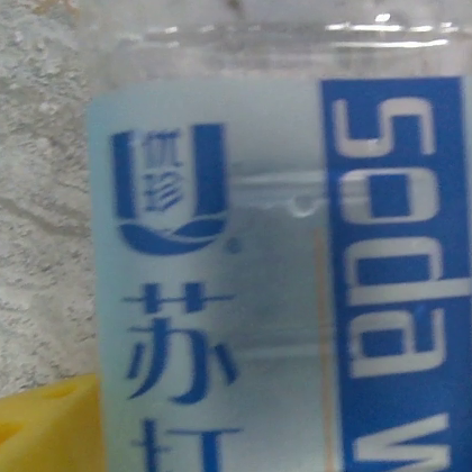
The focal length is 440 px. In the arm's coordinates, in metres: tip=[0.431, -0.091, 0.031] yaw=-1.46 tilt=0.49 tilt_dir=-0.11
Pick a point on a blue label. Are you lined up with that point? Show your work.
Blue label: pixel (399, 239)
Where the gripper would land: (304, 395)
Gap right in the picture ≈ 0.010 m
Gap up in the picture ≈ 0.033 m
Picture right, in the arm's axes = (cos(yaw), sin(yaw)) = (cos(-1.46), sin(-1.46)) = (0.111, -0.994)
Picture up, in the arm's axes = (-sin(yaw), cos(yaw)) = (0.994, 0.111)
Move = gap right · picture right + gap up · picture up = 0.010 · (0.111, -0.994) + 0.033 · (0.994, 0.111) = (0.034, -0.006) m
Target = tip + move = (0.431, -0.091) + (0.034, -0.006) = (0.465, -0.097) m
Distance to move = √(0.034² + (-0.006)²) = 0.035 m
Lined up (within 0.02 m)? 0.035 ≥ 0.02, so no
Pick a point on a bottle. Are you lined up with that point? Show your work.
Bottle: pixel (299, 117)
Where the gripper would land: (304, 395)
Gap right in the picture ≈ -0.005 m
Gap up in the picture ≈ 0.049 m
Picture right, in the arm's axes = (cos(yaw), sin(yaw)) = (cos(-1.46), sin(-1.46)) = (0.111, -0.994)
Picture up, in the arm's axes = (-sin(yaw), cos(yaw)) = (0.994, 0.111)
Move = gap right · picture right + gap up · picture up = -0.005 · (0.111, -0.994) + 0.049 · (0.994, 0.111) = (0.048, 0.010) m
Target = tip + move = (0.431, -0.091) + (0.048, 0.010) = (0.479, -0.081) m
Distance to move = √(0.048² + 0.010²) = 0.049 m
Lined up (within 0.02 m)? 0.049 ≥ 0.02, so no
